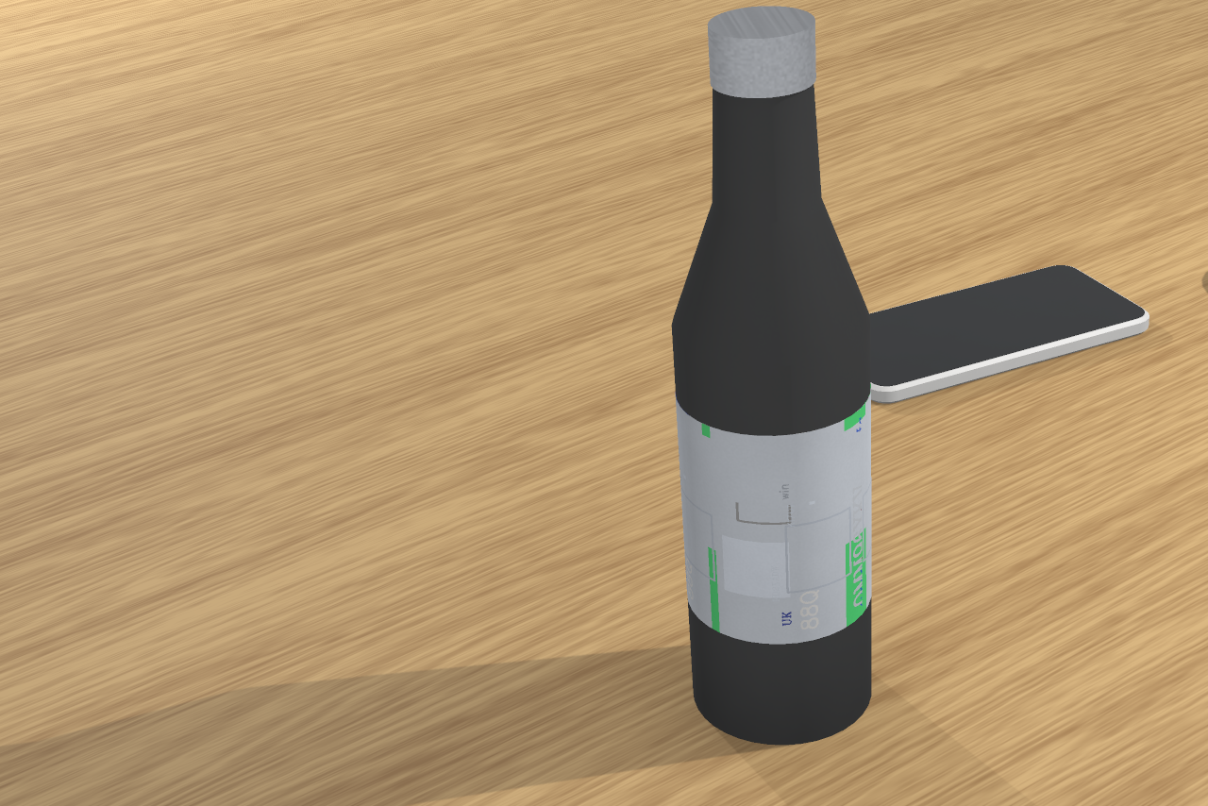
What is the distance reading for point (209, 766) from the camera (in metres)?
0.626

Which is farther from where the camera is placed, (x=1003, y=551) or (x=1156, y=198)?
(x=1156, y=198)

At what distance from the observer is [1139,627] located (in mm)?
658

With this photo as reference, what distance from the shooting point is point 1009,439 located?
0.777 meters

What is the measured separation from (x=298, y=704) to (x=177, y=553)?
11.9 cm

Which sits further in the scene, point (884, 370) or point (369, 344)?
point (369, 344)

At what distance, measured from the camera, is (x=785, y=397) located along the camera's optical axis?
1.819ft

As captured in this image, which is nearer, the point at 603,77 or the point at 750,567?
the point at 750,567

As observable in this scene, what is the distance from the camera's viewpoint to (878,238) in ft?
3.157

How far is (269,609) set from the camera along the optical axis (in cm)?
70.5

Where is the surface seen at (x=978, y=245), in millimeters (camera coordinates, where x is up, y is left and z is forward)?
(78, -186, 946)

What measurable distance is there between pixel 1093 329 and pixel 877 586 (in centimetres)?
21.3

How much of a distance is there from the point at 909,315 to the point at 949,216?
135 millimetres

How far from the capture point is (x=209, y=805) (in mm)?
609

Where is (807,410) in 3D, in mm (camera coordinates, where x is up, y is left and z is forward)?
(-2, -60, 558)

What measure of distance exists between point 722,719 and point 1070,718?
4.44 inches

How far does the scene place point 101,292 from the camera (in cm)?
97.1
